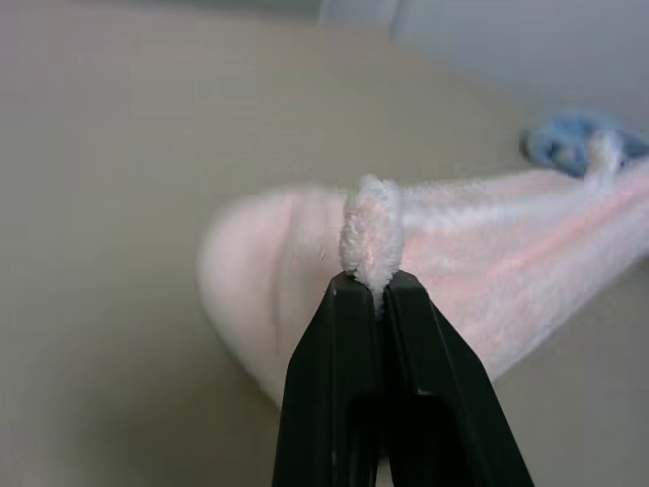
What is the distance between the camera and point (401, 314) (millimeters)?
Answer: 72 millimeters.
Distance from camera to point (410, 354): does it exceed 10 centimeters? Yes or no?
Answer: No.
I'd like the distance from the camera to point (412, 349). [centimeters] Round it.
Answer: 7 centimeters.
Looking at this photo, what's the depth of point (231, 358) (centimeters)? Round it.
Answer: 17 centimeters.
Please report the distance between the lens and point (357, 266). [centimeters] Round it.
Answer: 8 centimeters.
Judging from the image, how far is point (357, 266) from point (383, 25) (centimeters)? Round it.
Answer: 93 centimeters.
